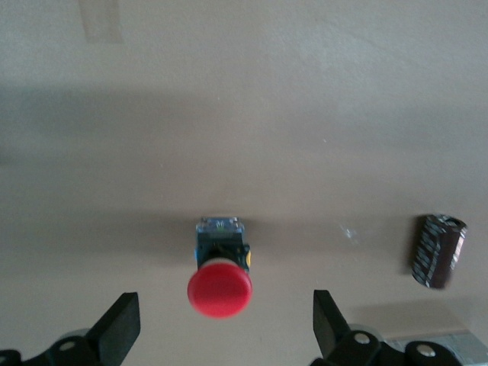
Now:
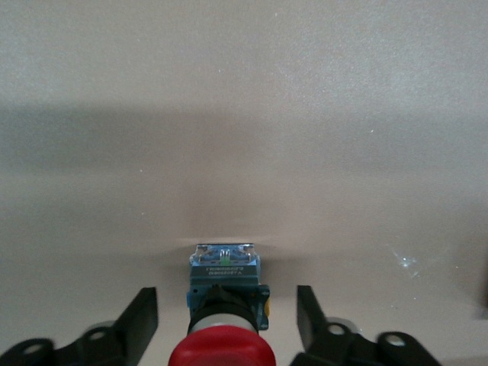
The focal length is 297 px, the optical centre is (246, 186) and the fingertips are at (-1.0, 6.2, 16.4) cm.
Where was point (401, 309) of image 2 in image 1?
[345, 267]
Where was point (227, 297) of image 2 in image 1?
[223, 250]
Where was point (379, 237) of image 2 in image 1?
[330, 215]
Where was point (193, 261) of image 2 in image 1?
[198, 229]
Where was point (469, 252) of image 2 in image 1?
[394, 226]
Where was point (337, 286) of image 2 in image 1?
[298, 249]
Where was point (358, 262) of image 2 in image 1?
[314, 233]
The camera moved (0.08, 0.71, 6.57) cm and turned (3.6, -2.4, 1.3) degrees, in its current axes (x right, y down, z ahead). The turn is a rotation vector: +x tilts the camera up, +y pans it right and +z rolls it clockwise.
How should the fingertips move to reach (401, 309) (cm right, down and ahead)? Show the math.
Same point in image 1: (345, 267)
Lens distortion: small
With the camera's turn undone = (345, 267) rotated by (-3.6, 2.4, -1.3) degrees = (363, 286)
Disparity in x = 363 - 401 = -38 px
Pixels from centre = 363 - 246 = 117 px
Depth = (focal length * move right - pixels from centre * move ahead) / disparity = (297 * 0.08 - 117 * 6.57) / (-38) = (23.76 - 768.69) / (-38) = -744.93 / (-38) = 19.6 cm
Right of the camera: about 10.4 cm
Down from the camera: about 8.3 cm
Offset = (right, down, depth) - fingertips = (10.4, 8.3, 19.6) - (-1.0, 6.2, 16.4) = (11.4, 2.1, 3.2) cm
Between the fingers? no
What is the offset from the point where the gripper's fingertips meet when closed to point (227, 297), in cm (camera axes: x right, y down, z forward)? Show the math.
Same point in image 1: (223, 250)
Lens distortion: small
With the camera's turn undone = (223, 250) rotated by (-3.6, 2.4, -1.3) degrees = (237, 270)
Disparity in y = 270 - 297 = -27 px
Pixels from centre = 270 - 186 = 84 px
Depth = (focal length * move down - pixels from centre * move ahead) / disparity = (297 * 0.71 - 84 * 6.57) / (-27) = (210.87 - 551.88) / (-27) = -341.01 / (-27) = 12.6 cm
Right of the camera = (x - centre x) * depth / focal length = (227 - 246) * 12.6 / 297 = -0.8 cm
Down from the camera = (y - centre y) * depth / focal length = (297 - 186) * 12.6 / 297 = 4.7 cm
Offset = (right, down, depth) - fingertips = (-0.8, 4.7, 12.6) - (-1.0, 6.2, 16.4) = (0.2, -1.5, -3.8) cm
Between the fingers? maybe
